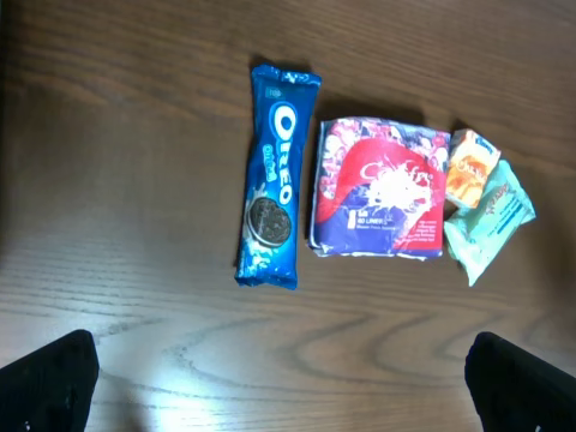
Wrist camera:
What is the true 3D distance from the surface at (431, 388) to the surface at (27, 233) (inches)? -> around 18.0 in
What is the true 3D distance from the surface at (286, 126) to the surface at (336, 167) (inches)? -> around 2.2 in
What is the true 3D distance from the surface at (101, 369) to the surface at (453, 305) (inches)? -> around 15.2 in
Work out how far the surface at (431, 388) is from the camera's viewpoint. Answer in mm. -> around 470 mm
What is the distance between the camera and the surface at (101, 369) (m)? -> around 0.336 m
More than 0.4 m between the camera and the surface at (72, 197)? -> no
